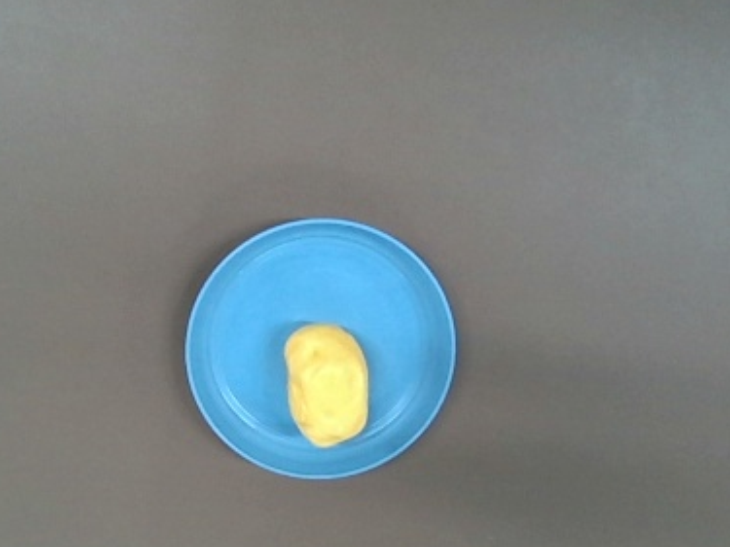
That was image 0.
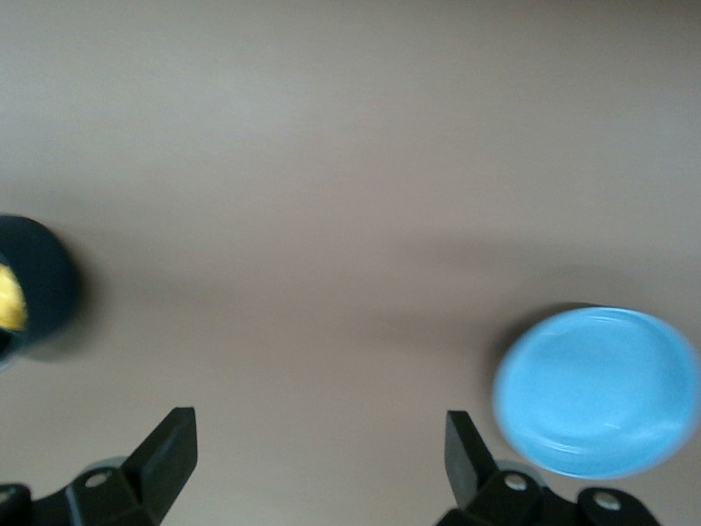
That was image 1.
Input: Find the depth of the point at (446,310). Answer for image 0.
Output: about 556 millimeters
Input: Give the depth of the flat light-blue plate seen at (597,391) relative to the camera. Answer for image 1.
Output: about 454 millimeters
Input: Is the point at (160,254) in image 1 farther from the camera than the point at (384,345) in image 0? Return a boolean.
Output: false
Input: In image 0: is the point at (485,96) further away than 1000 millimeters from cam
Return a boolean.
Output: false
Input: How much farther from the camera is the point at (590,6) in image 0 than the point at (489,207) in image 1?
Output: 123 millimeters
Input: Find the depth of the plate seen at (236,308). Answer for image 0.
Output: about 549 millimeters
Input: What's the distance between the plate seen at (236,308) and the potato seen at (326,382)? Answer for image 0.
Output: about 87 millimeters
